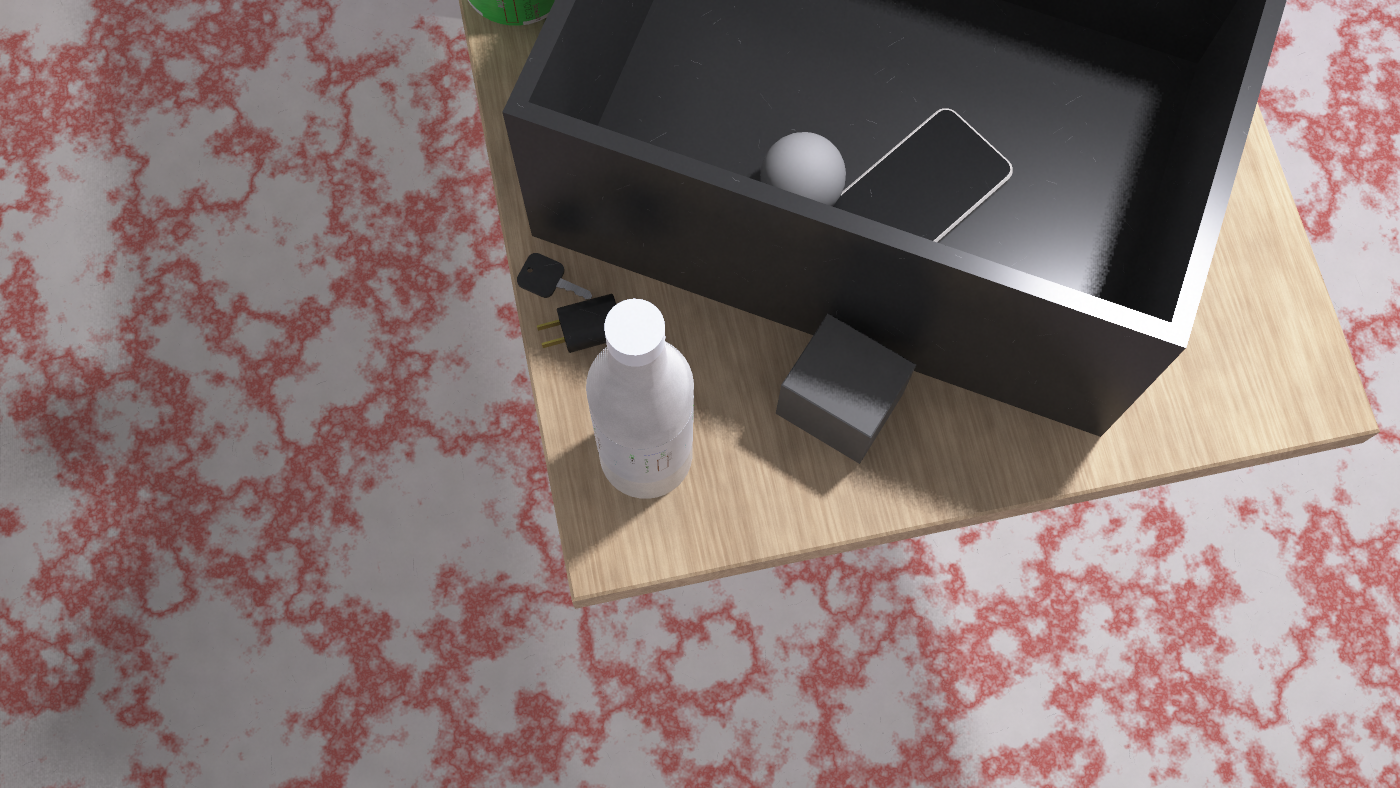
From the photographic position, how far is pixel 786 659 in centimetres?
178.9

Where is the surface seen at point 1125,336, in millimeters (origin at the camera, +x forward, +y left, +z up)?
(804, -234, 32)

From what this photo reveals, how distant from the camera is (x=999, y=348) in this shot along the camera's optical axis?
0.88 meters

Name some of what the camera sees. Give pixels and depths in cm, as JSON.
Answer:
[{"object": "phone", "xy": [929, 179], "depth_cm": 99.6}, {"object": "box", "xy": [843, 388], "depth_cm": 89.7}]

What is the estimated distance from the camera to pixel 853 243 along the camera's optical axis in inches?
32.33

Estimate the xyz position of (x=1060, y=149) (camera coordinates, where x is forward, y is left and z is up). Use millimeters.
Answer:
(1013, -249, 169)

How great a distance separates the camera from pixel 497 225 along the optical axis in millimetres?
1964

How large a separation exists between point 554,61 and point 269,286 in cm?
118.3

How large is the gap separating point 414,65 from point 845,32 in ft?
3.72

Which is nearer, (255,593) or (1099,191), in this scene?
(1099,191)

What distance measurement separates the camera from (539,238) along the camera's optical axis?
0.99 metres

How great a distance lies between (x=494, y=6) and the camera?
1016mm

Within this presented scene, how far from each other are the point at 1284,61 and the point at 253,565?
1.55 meters

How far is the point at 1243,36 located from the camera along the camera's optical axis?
891mm

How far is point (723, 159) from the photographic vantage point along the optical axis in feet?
3.31

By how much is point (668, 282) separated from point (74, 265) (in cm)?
125.9

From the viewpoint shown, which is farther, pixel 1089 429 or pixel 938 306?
pixel 1089 429

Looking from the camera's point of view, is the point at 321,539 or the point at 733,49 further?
the point at 321,539
